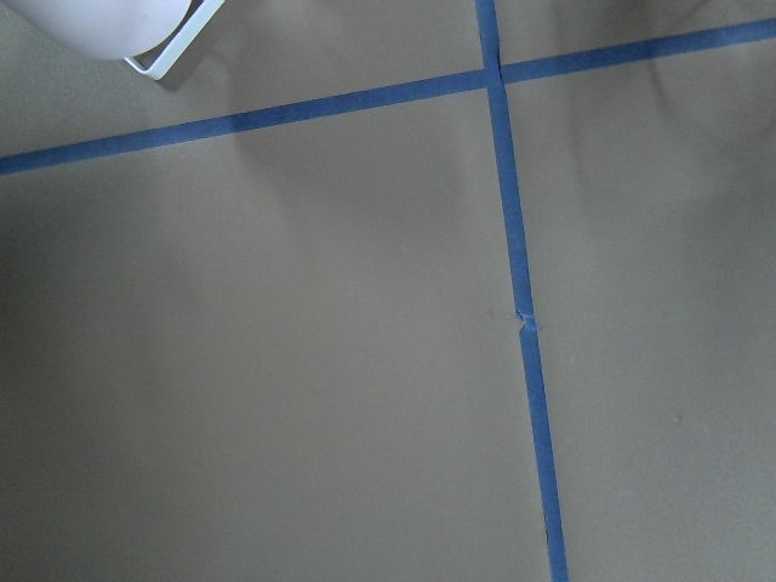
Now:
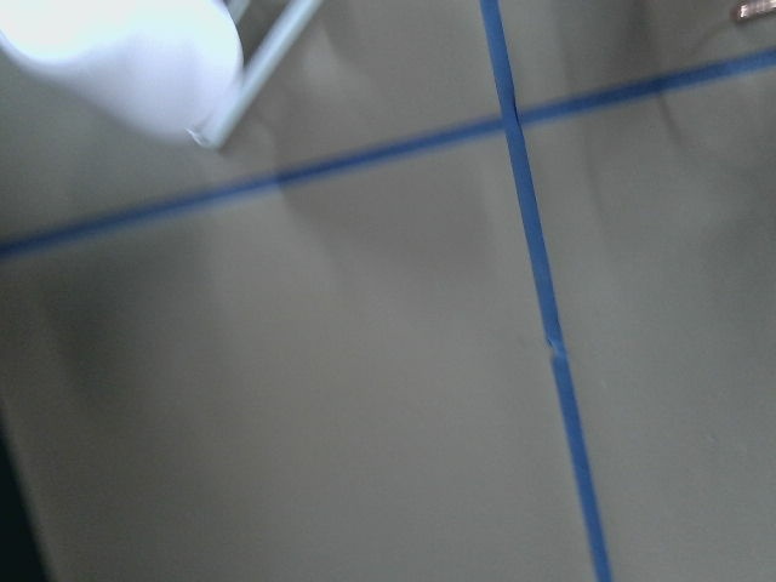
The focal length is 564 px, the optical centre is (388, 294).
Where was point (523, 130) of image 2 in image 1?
[506, 87]
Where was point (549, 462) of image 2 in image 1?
[511, 443]
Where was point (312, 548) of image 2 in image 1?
[252, 532]
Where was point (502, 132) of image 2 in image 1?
[483, 88]
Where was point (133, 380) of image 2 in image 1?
[53, 341]
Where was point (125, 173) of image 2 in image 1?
[51, 103]
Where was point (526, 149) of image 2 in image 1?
[508, 108]
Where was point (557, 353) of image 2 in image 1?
[526, 326]
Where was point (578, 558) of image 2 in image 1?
[535, 543]
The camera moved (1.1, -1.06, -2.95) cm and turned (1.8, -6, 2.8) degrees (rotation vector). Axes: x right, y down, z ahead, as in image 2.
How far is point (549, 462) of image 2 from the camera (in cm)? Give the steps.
In image 1: (511, 443)
Lens distortion: small
Without the rotation = (511, 443) rotated by (-1.8, 6, -2.8) degrees = (584, 459)
Disparity in x = 584 - 549 = 35 px
Pixels from centre = 584 - 388 = 196 px
Depth = (focal length * move right - pixels from centre * move ahead) / disparity = (564 * 1.1 - 196 * (-2.95)) / 35 = (620.4 - (-578.2)) / 35 = 1198.6 / 35 = 34.2 cm
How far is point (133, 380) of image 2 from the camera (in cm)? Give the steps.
In image 1: (53, 341)
Lens distortion: small
Without the rotation = (53, 341) rotated by (-1.8, 6, -2.8) degrees = (130, 370)
Disparity in y = 370 - 380 = -10 px
Pixels from centre = 370 - 294 = 76 px
Depth = (focal length * move down - pixels from centre * move ahead) / disparity = (564 * (-1.06) - 76 * (-2.95)) / (-10) = (-597.84 - (-224.2)) / (-10) = -373.64 / (-10) = 37.4 cm
